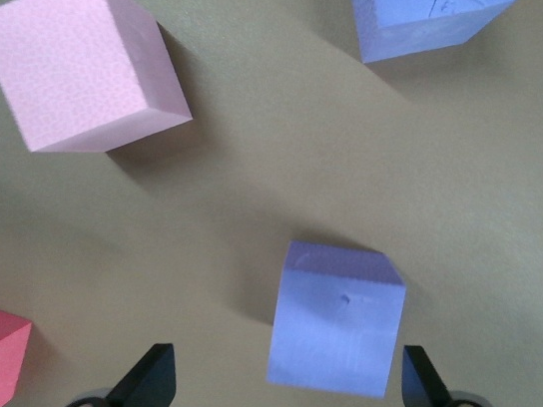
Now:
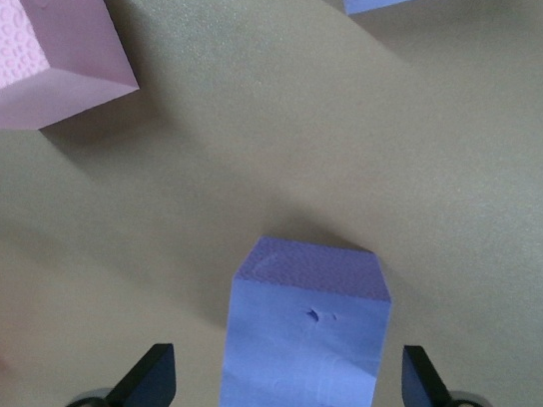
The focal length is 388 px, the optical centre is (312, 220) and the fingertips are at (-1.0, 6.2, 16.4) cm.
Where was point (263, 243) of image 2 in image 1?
[295, 246]
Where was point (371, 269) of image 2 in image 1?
[385, 265]
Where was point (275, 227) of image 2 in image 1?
[303, 234]
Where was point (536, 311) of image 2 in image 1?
[517, 301]
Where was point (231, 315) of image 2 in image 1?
[279, 299]
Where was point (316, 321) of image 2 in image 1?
[347, 303]
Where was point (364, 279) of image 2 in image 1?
[381, 272]
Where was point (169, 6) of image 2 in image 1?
[219, 54]
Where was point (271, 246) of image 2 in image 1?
[302, 248]
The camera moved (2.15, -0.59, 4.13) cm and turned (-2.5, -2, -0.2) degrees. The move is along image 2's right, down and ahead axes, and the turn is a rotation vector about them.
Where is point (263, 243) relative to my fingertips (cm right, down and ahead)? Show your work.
In image 1: (295, 246)
Lens distortion: small
Corrected for the turn = (295, 246) rotated by (2.5, 2, 0.2) degrees = (309, 229)
Disparity in x = 309 - 263 = 46 px
Pixels from centre = 309 - 312 = -3 px
Depth = (focal length × move right - pixels from centre × move ahead) / disparity = (388 × 2.15 - (-3) × 4.13) / 46 = (834.2 - (-12.39)) / 46 = 846.59 / 46 = 18.4 cm
Right of the camera = (x - centre x) × depth / focal length = (263 - 312) × 18.4 / 388 = -2.3 cm
Down from the camera = (y - centre y) × depth / focal length = (243 - 220) × 18.4 / 388 = 1.1 cm
From the fingertips = (right, down, depth) - fingertips = (-2.3, 1.1, 18.4) - (-1.0, 6.2, 16.4) = (-1.3, -5.1, 2.0) cm
Is that point where the fingertips would close? no
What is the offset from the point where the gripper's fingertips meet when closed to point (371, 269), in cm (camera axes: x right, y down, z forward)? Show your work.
In image 1: (385, 265)
Lens distortion: small
Corrected for the turn = (385, 265) rotated by (2.5, 2, 0.2) degrees = (399, 248)
Disparity in x = 399 - 371 = 28 px
Pixels from centre = 399 - 312 = 87 px
Depth = (focal length × move right - pixels from centre × move ahead) / disparity = (388 × 2.15 - 87 × 4.13) / 28 = (834.2 - 359.31) / 28 = 474.89 / 28 = 17.0 cm
Right of the camera = (x - centre x) × depth / focal length = (371 - 312) × 17.0 / 388 = 2.6 cm
Down from the camera = (y - centre y) × depth / focal length = (269 - 220) × 17.0 / 388 = 2.1 cm
From the fingertips = (right, down, depth) - fingertips = (2.6, 2.1, 17.0) - (-1.0, 6.2, 16.4) = (3.6, -4.1, 0.6) cm
Is that point where the fingertips would close? no
